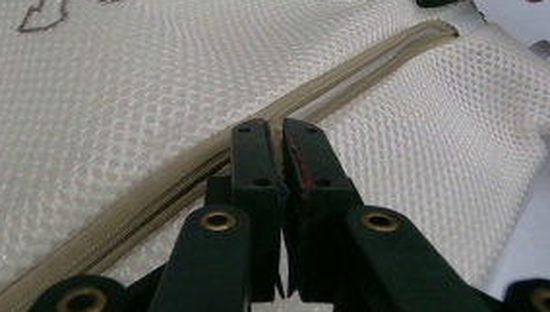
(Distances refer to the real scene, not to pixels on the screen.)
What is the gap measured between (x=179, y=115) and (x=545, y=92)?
0.18 meters

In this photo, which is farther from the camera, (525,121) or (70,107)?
(525,121)

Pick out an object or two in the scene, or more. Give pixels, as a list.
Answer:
- beige zipper [345,78]

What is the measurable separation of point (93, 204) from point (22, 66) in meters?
0.09

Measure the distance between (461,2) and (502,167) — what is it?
3.83 inches

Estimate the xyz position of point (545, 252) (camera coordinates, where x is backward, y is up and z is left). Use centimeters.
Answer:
(-24.1, -5.1, -14.3)

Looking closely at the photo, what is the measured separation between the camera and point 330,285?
0.08 m

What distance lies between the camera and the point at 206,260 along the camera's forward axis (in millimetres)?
65

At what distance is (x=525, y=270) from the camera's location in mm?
231

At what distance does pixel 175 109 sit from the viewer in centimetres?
15.7

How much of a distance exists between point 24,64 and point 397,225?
0.17m

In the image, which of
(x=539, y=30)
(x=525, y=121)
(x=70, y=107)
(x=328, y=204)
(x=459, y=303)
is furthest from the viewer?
(x=539, y=30)

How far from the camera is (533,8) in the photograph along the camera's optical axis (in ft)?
1.26

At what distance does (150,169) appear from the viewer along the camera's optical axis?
133mm

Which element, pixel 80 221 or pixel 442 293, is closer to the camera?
pixel 442 293

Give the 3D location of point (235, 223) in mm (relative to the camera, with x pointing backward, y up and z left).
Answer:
(-74, -12, 7)

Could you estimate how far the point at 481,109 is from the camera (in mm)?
221

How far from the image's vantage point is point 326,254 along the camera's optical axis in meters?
0.08
